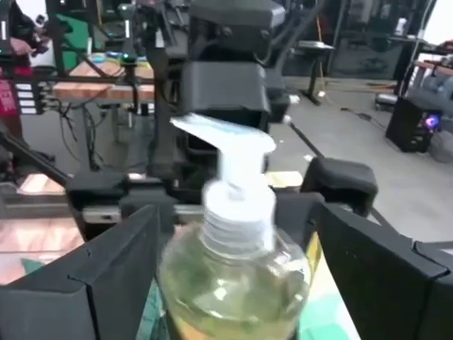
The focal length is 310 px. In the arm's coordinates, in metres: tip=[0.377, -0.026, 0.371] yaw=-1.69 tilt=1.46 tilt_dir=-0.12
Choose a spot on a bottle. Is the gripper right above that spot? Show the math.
Bottle: pixel (234, 272)
Where the gripper would land: (246, 220)
Error right in the picture ≈ -0.004 m
Error up in the picture ≈ -0.008 m
Picture right, in the arm's axes = (cos(yaw), sin(yaw)) = (cos(-1.69), sin(-1.69)) = (-0.119, -0.993)
Picture up, in the arm's axes = (-sin(yaw), cos(yaw)) = (0.993, -0.119)
Move = error right × picture right + error up × picture up = -0.004 × (-0.119, -0.993) + (-0.008) × (0.993, -0.119) = (-0.007, 0.005) m
Target = tip + move = (0.377, -0.026) + (-0.007, 0.005) = (0.370, -0.021) m
Distance to move = √((-0.007)² + 0.005²) = 0.009 m
Lined up (within 0.02 m)? 0.009 < 0.02, so yes
